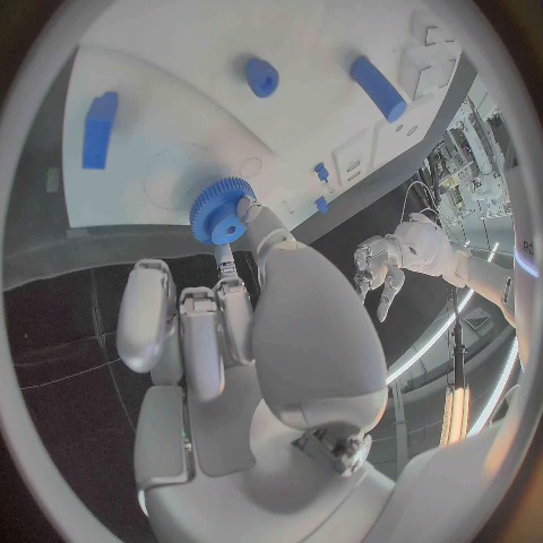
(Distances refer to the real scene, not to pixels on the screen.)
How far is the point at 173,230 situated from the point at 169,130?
0.390 ft

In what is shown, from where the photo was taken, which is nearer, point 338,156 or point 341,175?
point 338,156

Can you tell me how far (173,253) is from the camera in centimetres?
20.7

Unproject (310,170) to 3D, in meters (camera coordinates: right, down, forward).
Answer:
(0.058, -0.106, 0.178)

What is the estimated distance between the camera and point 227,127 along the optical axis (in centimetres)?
8.6

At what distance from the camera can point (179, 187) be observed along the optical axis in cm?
11.0

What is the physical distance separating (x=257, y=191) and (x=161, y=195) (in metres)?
0.107

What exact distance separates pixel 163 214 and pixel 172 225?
0.036 metres

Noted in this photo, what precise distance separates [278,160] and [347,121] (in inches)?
3.26

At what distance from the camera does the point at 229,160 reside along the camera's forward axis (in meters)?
0.113

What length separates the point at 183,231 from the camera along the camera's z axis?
182 mm

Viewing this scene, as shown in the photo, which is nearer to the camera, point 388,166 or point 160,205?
point 160,205

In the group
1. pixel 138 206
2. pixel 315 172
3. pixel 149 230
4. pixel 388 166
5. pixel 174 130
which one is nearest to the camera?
pixel 174 130

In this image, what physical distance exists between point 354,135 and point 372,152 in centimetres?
6.9

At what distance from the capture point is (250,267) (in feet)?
2.751

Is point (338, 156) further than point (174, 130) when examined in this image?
Yes

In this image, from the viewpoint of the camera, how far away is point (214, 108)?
0.228 feet

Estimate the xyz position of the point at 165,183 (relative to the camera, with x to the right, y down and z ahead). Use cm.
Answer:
(-8.1, -5.7, 9.9)

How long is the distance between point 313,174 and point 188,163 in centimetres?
16.4

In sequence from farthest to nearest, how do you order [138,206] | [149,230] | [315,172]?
[315,172] > [149,230] > [138,206]

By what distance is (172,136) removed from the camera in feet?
0.233

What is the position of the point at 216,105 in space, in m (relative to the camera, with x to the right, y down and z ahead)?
(-0.030, -0.081, 0.069)

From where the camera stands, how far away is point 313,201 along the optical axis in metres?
0.281
